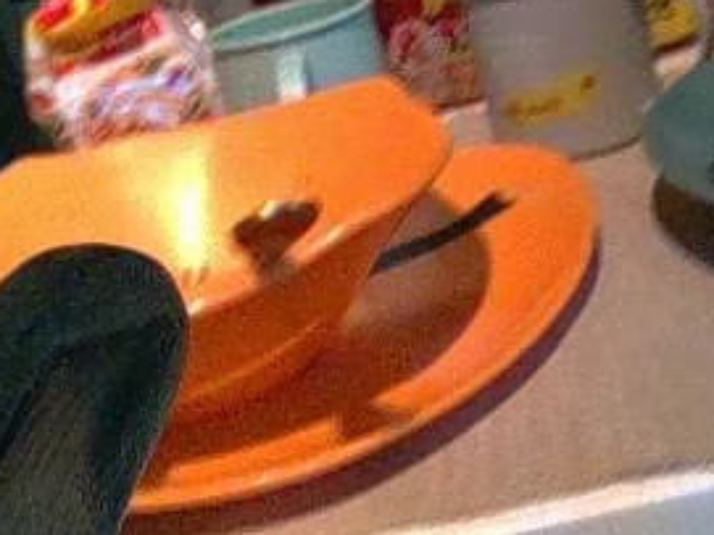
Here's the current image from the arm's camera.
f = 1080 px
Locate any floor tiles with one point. I can't find the floor tiles in this picture.
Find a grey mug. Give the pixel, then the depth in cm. (x=557, y=43), 43 centimeters
